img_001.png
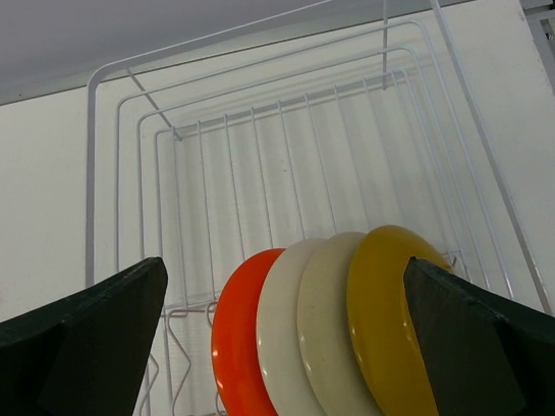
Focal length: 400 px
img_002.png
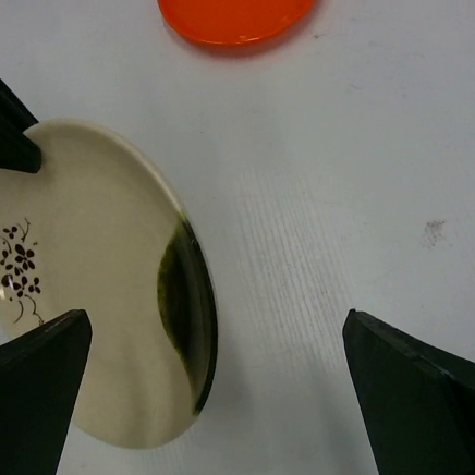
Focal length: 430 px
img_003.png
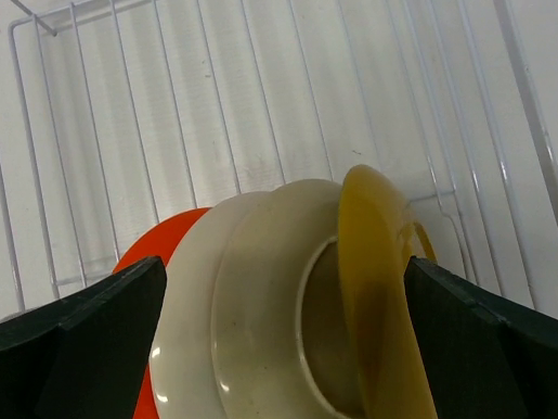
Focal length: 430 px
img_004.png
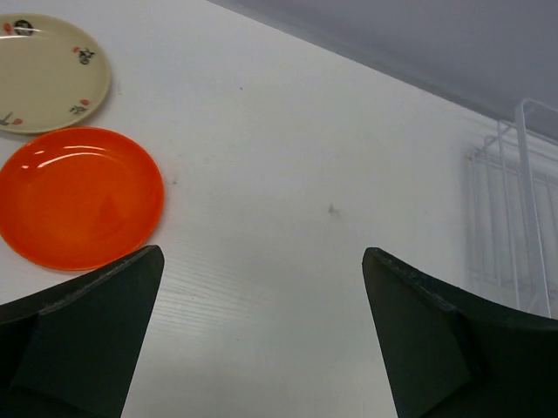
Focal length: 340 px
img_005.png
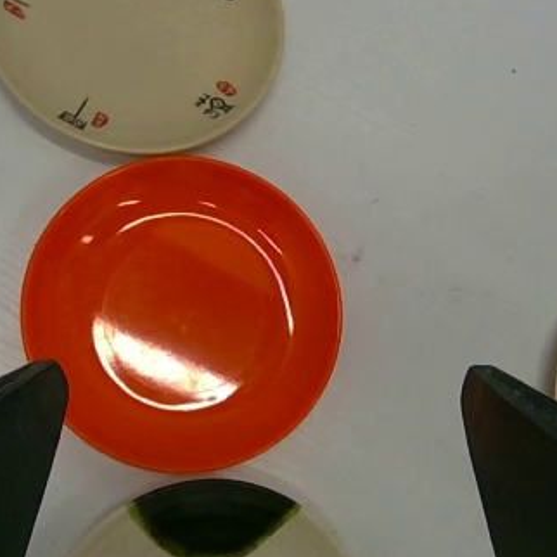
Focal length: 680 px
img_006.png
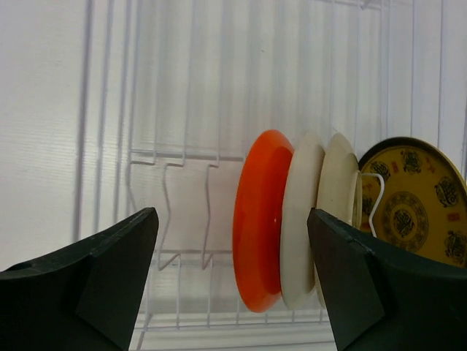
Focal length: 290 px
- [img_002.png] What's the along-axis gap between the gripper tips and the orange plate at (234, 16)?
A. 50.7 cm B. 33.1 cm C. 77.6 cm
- B.
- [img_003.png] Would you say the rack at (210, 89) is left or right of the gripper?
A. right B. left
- B.
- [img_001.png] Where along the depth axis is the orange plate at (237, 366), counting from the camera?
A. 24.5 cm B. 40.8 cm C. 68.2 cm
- A.
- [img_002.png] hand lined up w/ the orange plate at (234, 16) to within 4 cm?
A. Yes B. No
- A.
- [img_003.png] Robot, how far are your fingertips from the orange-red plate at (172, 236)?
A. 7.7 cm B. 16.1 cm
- A.
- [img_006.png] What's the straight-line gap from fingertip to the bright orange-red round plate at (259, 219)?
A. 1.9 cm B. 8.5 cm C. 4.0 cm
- C.
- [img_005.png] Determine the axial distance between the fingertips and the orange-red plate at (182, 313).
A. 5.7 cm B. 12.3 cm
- B.
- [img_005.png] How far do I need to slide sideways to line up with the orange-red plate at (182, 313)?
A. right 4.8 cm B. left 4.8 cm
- B.
